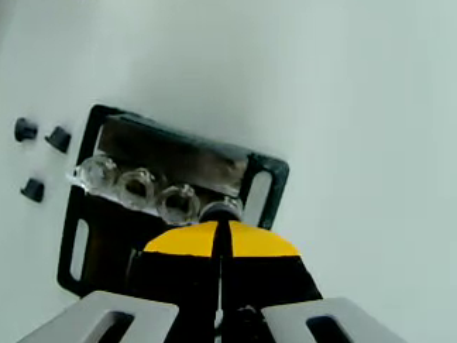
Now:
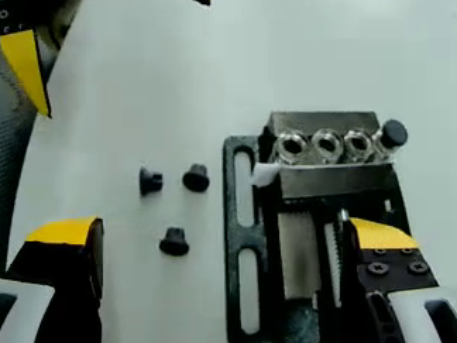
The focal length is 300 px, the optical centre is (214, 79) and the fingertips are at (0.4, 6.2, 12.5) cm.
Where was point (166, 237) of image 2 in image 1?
[26, 186]
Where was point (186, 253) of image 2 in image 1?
[41, 202]
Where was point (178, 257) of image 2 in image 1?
[35, 203]
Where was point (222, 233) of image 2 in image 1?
[68, 196]
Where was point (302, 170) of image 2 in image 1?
[102, 197]
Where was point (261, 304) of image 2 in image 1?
[85, 264]
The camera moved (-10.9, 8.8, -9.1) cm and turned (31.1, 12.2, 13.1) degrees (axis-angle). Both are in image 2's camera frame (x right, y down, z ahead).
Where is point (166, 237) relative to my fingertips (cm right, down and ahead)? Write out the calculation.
In image 1: (26, 186)
Lens distortion: too large to triangulate
Depth by eye ≈ 16.8 cm
Right of the camera ≈ -3.0 cm
Down from the camera ≈ 9.9 cm
From the fingertips = (right, down, depth) - fingertips = (-3.0, 9.9, 16.8) - (0.4, 6.2, 12.5) = (-3.4, 3.7, 4.3) cm
Between the fingers? no
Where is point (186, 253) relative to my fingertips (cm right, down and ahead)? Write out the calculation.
In image 1: (41, 202)
Lens distortion: too large to triangulate
Depth by eye ≈ 16.9 cm
Right of the camera ≈ -1.8 cm
Down from the camera ≈ 11.2 cm
From the fingertips = (right, down, depth) - fingertips = (-1.8, 11.2, 16.9) - (0.4, 6.2, 12.5) = (-2.2, 5.0, 4.4) cm
Between the fingers? no
